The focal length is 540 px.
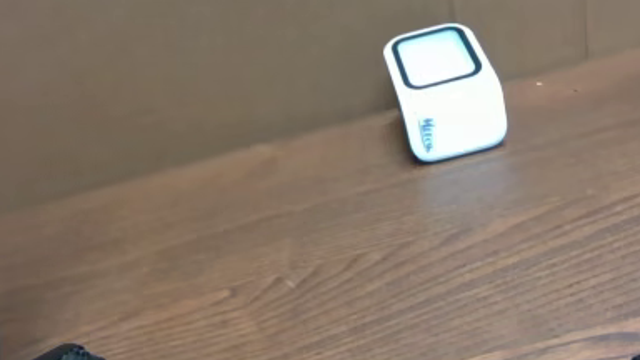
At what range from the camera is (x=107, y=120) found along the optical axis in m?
0.644

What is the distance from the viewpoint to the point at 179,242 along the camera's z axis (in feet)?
1.618

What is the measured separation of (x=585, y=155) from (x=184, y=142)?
17.38 inches

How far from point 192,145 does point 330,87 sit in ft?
0.590

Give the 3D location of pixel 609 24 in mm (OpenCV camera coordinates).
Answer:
(327, -176, 590)

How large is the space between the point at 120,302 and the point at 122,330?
0.038 m

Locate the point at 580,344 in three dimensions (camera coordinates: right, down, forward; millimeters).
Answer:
(141, 89, 282)

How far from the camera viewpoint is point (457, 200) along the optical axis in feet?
1.406

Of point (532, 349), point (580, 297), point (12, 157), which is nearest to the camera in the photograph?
point (532, 349)

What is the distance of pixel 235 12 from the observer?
0.585 m

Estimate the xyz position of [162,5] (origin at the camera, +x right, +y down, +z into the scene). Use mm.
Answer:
(-164, -182, 582)

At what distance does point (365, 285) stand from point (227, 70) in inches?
13.33

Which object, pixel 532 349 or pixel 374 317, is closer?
pixel 532 349

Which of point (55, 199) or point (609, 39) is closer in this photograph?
point (609, 39)

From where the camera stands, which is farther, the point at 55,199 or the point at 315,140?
the point at 55,199

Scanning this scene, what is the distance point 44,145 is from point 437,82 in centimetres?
46.7

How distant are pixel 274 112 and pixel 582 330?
0.434 m

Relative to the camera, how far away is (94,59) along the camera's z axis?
24.01 inches

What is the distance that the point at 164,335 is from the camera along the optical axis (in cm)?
38.5

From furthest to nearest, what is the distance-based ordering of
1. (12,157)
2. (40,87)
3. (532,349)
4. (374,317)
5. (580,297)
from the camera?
(12,157)
(40,87)
(374,317)
(580,297)
(532,349)

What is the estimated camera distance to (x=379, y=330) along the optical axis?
332 mm

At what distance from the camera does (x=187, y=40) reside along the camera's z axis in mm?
600

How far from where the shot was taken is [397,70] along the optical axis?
0.505 metres
